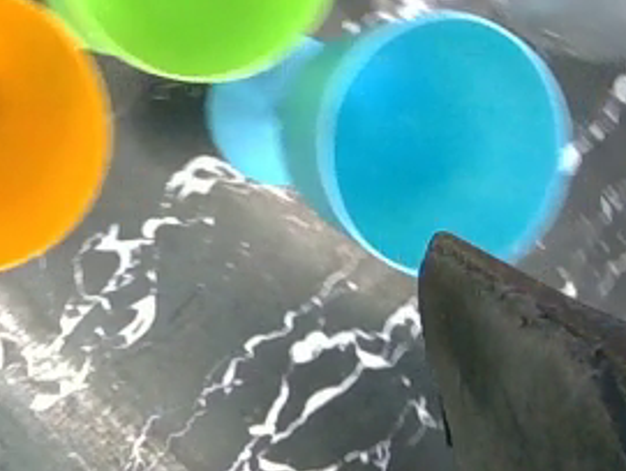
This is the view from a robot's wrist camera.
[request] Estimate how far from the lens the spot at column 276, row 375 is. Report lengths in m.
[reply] 0.467 m
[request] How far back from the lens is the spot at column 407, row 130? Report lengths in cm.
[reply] 36.0 cm
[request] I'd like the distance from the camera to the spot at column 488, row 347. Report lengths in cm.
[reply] 12.4 cm
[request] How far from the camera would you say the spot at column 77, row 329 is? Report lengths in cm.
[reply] 42.8 cm
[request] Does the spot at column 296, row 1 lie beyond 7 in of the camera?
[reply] yes
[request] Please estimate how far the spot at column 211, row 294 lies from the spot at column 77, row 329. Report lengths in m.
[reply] 0.067 m
